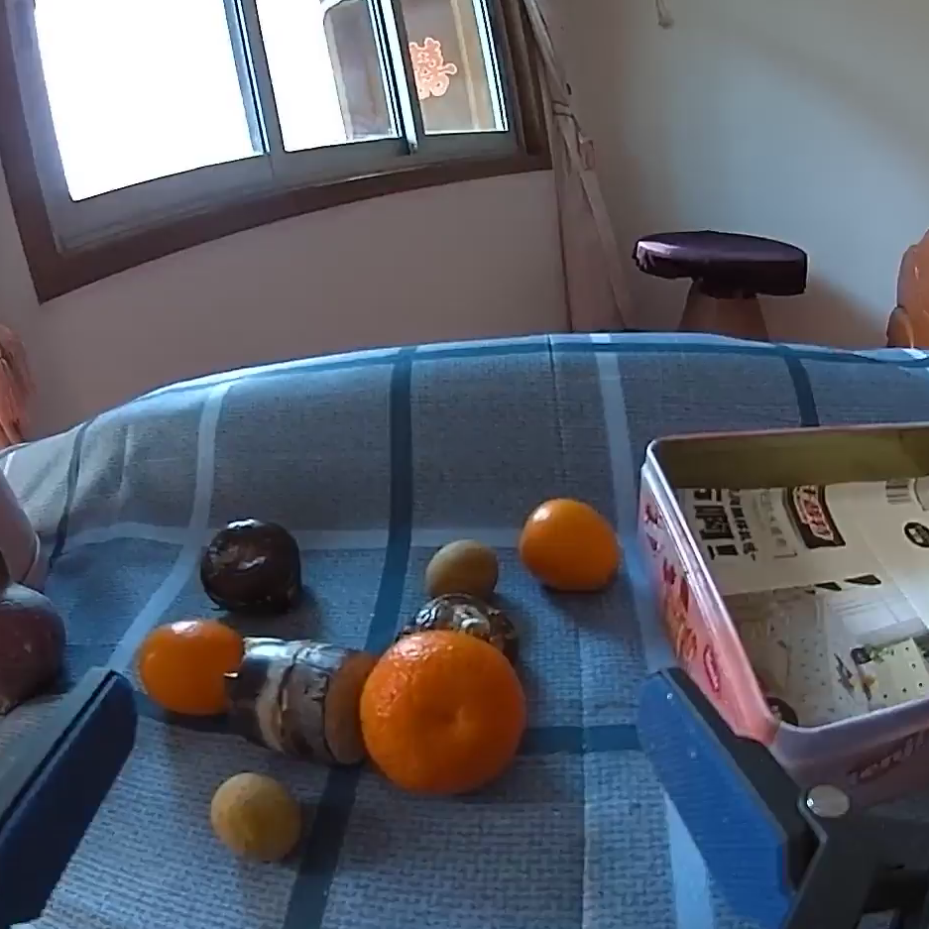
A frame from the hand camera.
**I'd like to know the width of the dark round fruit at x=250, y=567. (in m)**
0.043

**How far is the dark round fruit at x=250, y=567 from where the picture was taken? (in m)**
0.246

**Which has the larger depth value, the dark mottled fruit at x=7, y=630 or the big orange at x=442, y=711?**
dark mottled fruit

